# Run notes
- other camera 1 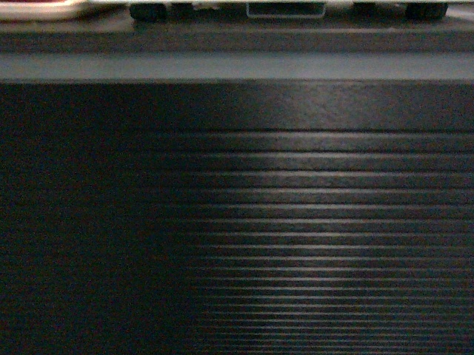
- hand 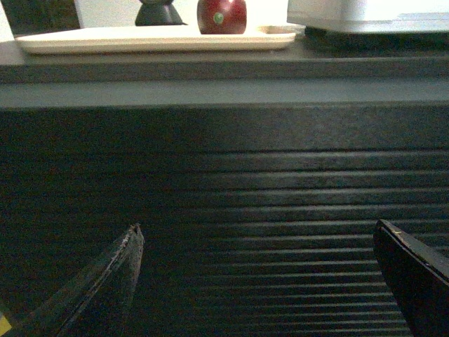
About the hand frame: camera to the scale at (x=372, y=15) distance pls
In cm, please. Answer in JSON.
{"answer_cm": 25.2}
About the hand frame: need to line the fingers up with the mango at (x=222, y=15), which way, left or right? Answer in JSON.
{"answer": "left"}
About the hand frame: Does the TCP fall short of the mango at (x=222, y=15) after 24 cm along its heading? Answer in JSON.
{"answer": true}
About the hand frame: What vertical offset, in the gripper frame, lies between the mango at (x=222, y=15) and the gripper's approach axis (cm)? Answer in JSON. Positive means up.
{"up_cm": 6.2}
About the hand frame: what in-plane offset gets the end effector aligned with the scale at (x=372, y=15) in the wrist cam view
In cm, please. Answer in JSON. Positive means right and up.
{"right_cm": 12.0, "up_cm": 6.5}
